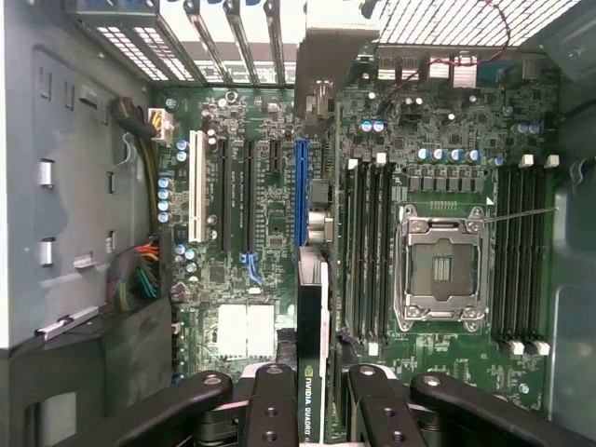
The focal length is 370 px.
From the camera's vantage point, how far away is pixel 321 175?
0.29 metres

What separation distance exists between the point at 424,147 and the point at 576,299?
0.16 m

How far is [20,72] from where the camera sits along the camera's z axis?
0.520 ft

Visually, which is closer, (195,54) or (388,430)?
(388,430)

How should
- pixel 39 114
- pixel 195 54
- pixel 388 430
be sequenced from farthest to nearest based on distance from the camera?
pixel 195 54
pixel 39 114
pixel 388 430

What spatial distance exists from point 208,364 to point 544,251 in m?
0.29

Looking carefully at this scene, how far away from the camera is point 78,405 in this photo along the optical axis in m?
0.17

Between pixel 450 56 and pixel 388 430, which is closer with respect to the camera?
pixel 388 430

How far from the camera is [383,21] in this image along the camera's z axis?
22.7 centimetres

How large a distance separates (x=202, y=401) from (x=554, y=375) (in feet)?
1.04

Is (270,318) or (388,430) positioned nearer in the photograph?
(388,430)

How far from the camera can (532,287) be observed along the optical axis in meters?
0.30

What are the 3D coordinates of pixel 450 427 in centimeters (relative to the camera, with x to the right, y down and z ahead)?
(4.0, 5.2, 9.4)

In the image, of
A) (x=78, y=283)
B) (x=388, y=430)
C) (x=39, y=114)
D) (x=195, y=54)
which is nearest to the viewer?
(x=388, y=430)

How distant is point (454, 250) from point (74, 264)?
0.27 metres

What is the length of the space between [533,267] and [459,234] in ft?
0.22

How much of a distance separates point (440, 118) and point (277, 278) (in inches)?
7.24

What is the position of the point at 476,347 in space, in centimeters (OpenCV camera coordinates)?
(14.9, 10.0, 30.2)

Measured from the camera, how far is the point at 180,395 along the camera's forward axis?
0.299ft

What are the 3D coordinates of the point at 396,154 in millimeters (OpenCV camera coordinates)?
(80, -59, 295)

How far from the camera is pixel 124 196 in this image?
256 mm

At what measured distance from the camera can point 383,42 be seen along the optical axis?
0.25 m

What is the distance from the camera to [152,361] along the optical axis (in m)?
0.24
